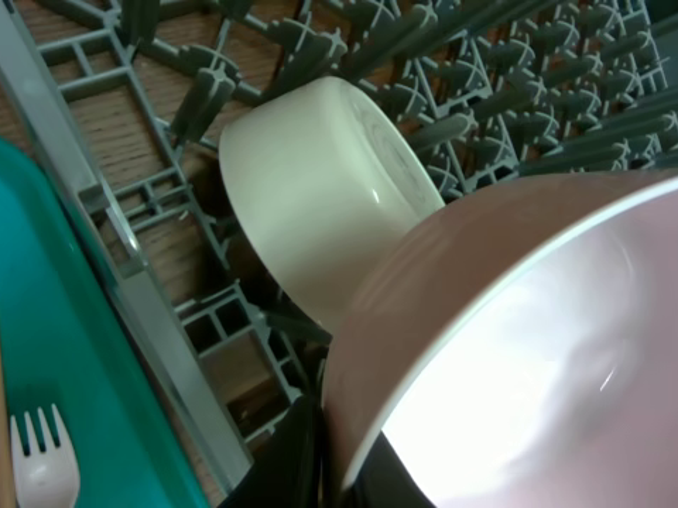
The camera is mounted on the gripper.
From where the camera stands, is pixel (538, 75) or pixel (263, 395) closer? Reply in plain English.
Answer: Checking pixel (538, 75) against pixel (263, 395), the one with less depth is pixel (263, 395).
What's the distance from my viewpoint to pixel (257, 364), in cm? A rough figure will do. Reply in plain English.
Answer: Along the camera's viewing axis, pixel (257, 364) is 26cm out.
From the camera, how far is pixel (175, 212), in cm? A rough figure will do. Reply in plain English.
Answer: The range from the camera to pixel (175, 212) is 23cm.
